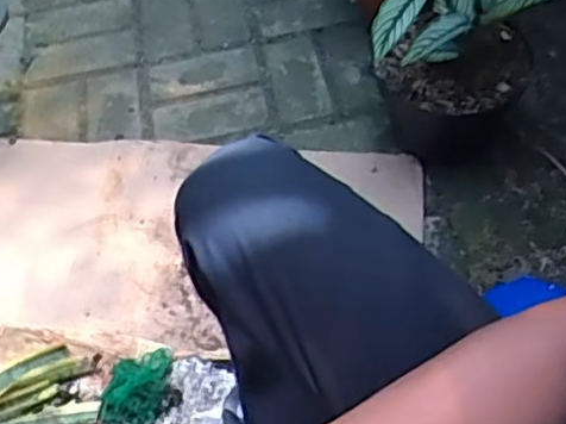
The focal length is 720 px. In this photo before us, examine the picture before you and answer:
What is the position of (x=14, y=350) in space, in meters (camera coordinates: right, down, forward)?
(-0.341, 0.176, 0.946)

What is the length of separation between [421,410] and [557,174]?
73.3cm

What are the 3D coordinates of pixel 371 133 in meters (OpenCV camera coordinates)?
(0.138, -0.121, 1.113)

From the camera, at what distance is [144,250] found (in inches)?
40.61

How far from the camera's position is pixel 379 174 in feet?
3.50

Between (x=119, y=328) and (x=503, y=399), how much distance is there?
65.0cm

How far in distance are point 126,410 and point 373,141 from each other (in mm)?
524

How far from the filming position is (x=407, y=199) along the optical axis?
3.439 ft

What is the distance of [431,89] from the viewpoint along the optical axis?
95.6cm

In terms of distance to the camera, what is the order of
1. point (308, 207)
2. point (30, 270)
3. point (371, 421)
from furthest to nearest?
point (30, 270) → point (308, 207) → point (371, 421)

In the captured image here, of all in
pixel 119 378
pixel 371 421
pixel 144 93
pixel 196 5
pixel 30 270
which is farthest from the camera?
pixel 196 5

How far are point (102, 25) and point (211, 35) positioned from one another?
21.9cm

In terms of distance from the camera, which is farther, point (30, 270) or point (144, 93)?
point (144, 93)

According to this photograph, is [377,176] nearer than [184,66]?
Yes

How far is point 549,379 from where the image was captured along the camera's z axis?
1.351ft

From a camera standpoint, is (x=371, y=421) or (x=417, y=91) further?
(x=417, y=91)

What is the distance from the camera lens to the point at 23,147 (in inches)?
46.28

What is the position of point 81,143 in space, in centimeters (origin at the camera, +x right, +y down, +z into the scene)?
(-32.3, -11.0, 117.2)

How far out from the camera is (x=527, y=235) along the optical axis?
38.92 inches

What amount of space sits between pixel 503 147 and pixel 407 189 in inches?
6.52

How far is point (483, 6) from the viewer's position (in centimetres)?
88.1

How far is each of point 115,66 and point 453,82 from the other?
0.61m

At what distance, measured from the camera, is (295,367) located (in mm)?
478
